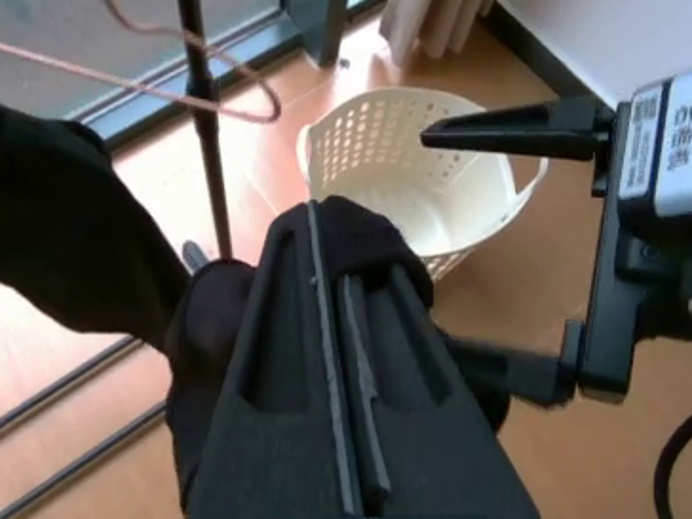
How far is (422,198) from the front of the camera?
4.738ft

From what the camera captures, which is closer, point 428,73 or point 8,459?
point 8,459

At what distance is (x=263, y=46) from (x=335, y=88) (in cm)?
22.1

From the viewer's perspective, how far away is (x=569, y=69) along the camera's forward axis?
159.8 centimetres

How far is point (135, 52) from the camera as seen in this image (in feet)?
4.827

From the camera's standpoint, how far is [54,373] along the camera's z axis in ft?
4.138

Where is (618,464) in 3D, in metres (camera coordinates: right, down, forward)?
(0.541, 0.411, 1.296)

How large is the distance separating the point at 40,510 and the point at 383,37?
139.7 cm

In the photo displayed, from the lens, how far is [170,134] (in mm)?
1526

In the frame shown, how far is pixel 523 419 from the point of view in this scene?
1.314 m

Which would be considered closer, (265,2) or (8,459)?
(8,459)

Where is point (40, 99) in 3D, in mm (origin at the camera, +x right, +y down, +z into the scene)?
(-723, -379, 1380)

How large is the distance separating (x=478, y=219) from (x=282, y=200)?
1.495 ft

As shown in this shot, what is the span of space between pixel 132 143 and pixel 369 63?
665mm

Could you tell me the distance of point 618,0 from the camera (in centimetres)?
139.0

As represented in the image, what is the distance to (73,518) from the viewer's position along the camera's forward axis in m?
1.154

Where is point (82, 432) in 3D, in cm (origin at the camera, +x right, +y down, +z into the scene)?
(-54.5, 35.9, 122.2)

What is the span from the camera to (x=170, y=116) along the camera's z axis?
60.70 inches

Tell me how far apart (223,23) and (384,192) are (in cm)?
63.3

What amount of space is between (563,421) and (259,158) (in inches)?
35.41
